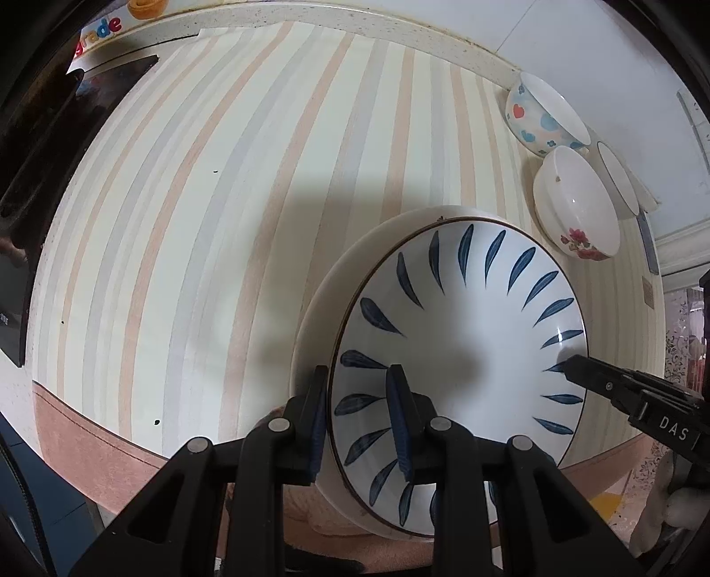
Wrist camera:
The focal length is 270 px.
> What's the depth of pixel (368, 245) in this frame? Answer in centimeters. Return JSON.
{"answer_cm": 11.7}
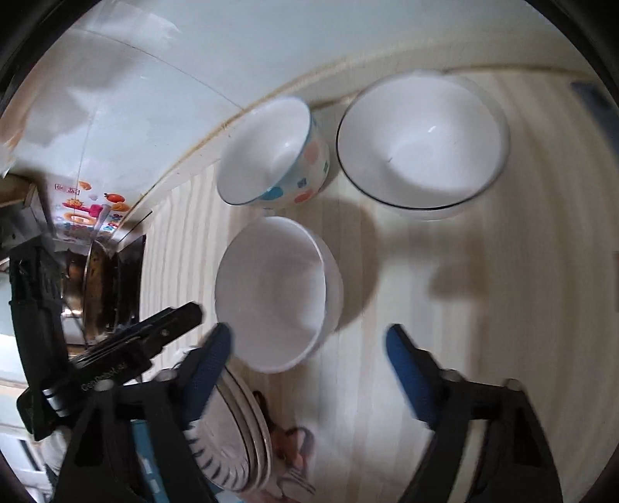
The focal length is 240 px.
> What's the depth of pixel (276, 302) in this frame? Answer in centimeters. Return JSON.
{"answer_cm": 22.9}
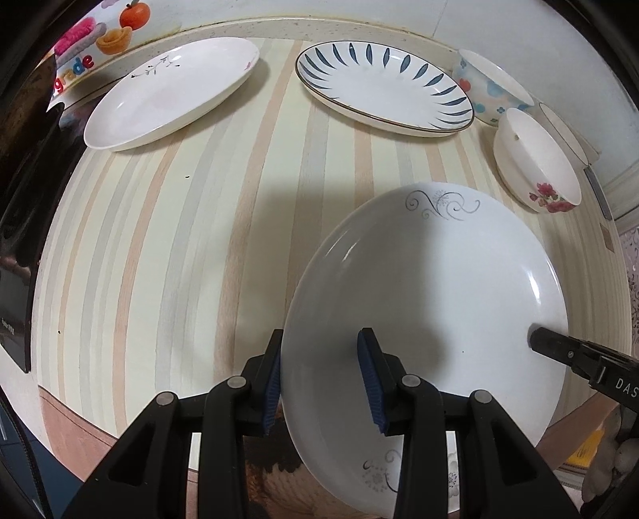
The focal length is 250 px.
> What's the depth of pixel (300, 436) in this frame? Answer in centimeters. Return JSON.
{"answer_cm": 8.4}
